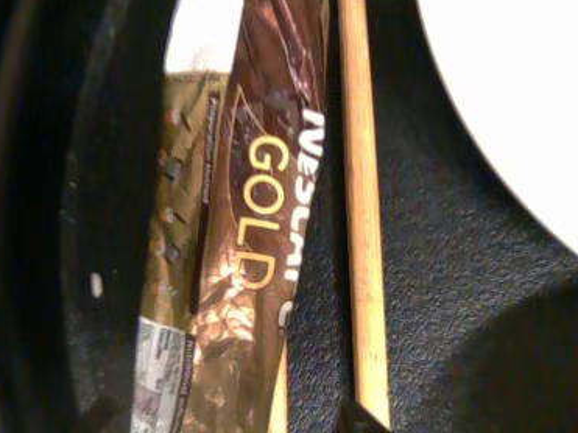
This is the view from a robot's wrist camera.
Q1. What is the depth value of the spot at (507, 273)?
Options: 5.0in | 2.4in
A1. 5.0in

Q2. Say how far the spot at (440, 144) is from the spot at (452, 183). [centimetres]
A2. 1.0cm

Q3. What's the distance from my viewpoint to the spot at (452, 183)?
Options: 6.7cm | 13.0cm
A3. 13.0cm

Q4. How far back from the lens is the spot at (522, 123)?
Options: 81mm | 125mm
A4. 125mm

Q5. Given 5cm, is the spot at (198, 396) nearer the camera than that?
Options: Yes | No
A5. No

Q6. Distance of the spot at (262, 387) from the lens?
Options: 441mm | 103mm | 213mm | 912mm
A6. 103mm

